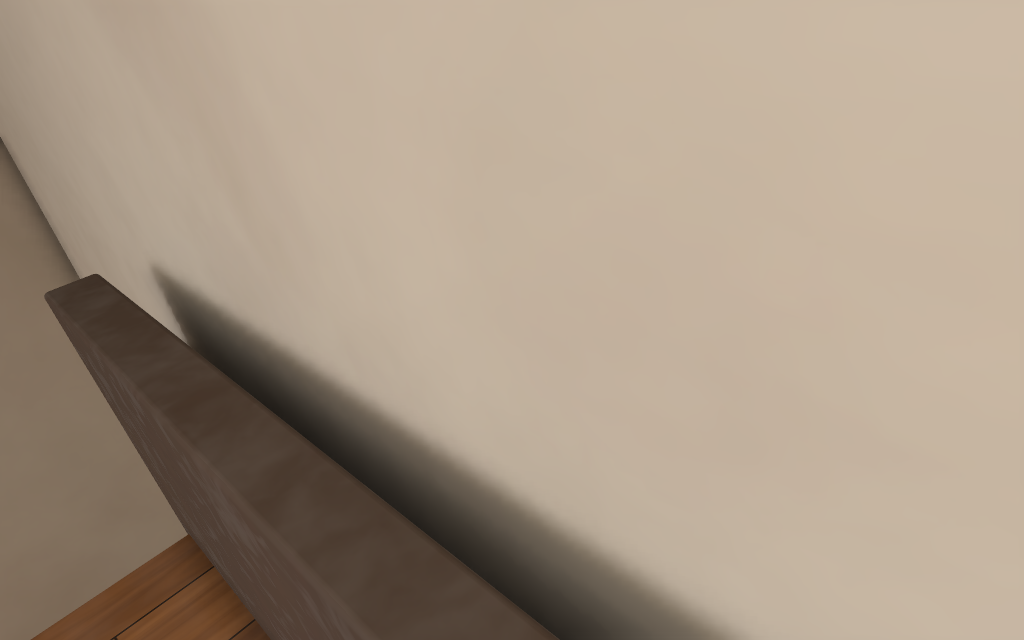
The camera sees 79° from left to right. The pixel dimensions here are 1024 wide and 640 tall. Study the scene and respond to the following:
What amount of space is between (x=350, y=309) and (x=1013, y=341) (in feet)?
0.94

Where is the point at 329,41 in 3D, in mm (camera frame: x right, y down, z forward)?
(-70, -106, 236)

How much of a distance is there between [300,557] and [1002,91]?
0.948 feet

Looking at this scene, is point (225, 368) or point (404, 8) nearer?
point (404, 8)

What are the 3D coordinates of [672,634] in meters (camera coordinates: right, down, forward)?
(0.068, 0.134, 0.264)

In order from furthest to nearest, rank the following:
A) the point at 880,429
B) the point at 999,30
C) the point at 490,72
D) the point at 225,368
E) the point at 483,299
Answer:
the point at 225,368, the point at 483,299, the point at 490,72, the point at 880,429, the point at 999,30

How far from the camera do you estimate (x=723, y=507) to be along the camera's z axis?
0.670 feet

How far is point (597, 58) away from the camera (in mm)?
158

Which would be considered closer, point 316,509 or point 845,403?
point 845,403

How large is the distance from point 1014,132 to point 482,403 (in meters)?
0.22

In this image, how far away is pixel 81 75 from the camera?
1.616 ft

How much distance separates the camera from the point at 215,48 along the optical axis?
306 millimetres

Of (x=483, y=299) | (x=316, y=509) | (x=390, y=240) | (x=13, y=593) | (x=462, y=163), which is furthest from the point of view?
(x=13, y=593)

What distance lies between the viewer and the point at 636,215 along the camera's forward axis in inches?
6.81

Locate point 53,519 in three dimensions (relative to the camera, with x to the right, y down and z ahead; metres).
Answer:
(-0.870, 0.379, 1.174)

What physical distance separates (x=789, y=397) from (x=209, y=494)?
34.8 centimetres

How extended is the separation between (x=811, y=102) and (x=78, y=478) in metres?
1.43

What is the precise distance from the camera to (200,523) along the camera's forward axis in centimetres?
53.6

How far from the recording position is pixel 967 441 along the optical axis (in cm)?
13.8

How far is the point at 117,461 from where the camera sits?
48.36 inches

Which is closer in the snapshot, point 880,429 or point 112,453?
point 880,429

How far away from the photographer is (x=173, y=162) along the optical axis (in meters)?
0.43
